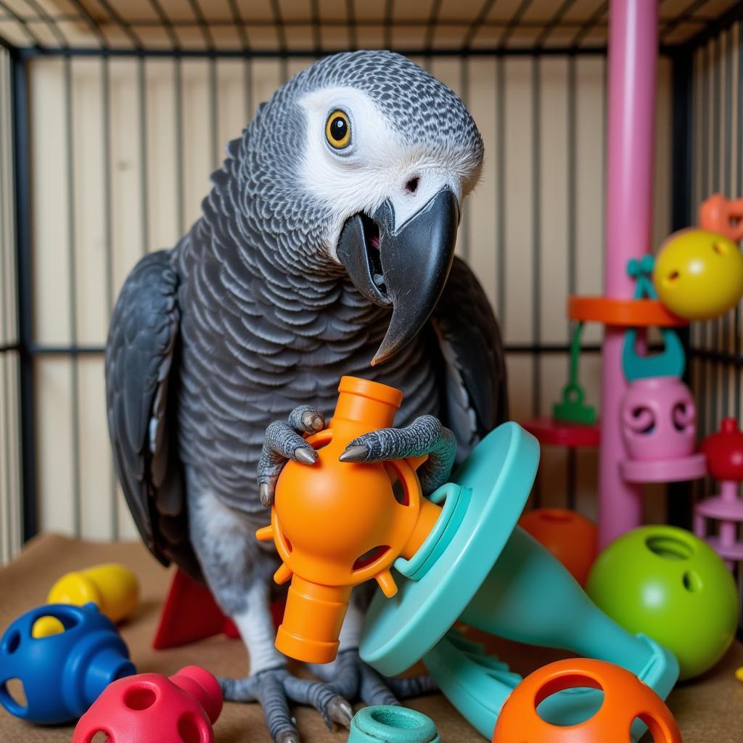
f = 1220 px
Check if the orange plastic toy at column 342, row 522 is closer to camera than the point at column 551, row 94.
Yes
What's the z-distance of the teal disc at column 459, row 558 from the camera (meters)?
The depth is 0.429 m.
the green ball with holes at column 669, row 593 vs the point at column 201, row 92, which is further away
I think the point at column 201, row 92.
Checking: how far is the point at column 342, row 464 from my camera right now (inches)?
17.1 in, roughly.
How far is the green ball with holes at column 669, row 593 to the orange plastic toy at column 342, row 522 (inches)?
They're about 6.7 in apart.
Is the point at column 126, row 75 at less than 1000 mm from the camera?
Yes
